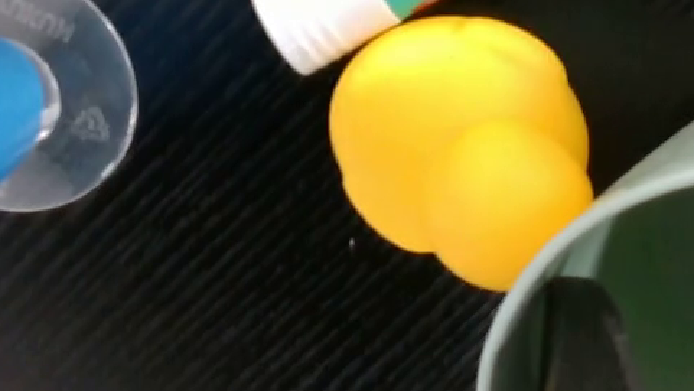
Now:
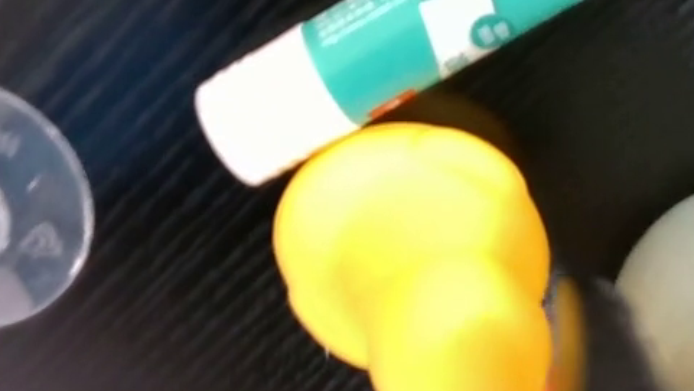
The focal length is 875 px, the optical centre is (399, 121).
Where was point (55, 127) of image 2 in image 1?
[107, 19]
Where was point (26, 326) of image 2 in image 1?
[68, 214]
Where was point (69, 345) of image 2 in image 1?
[108, 234]
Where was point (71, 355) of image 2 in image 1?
[109, 244]
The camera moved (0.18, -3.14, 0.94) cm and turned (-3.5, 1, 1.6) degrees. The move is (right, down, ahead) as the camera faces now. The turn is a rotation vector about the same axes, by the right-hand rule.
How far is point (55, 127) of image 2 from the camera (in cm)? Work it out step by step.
Match in image 1: (107, 19)
Lens distortion: small
With the camera's turn undone = (107, 19) rotated by (3.5, -1, -1.6) degrees = (84, -28)
Disparity in y = -28 - 127 = -155 px
Pixels from centre = -28 - 121 = -149 px
Depth = (focal length * move down - pixels from centre * move ahead) / disparity = (875 * (-3.14) - (-149) * 0.94) / (-155) = (-2747.5 - (-140.06)) / (-155) = -2607.44 / (-155) = 16.8 cm
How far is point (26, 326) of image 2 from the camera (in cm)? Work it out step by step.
Match in image 1: (68, 214)
Lens distortion: small
With the camera's turn undone = (68, 214) rotated by (3.5, -1, -1.6) degrees = (54, 170)
Disparity in y = 170 - 326 = -156 px
Pixels from centre = 170 - 121 = 49 px
Depth = (focal length * move down - pixels from centre * move ahead) / disparity = (875 * (-3.14) - 49 * 0.94) / (-156) = (-2747.5 - 46.06) / (-156) = -2793.56 / (-156) = 17.9 cm
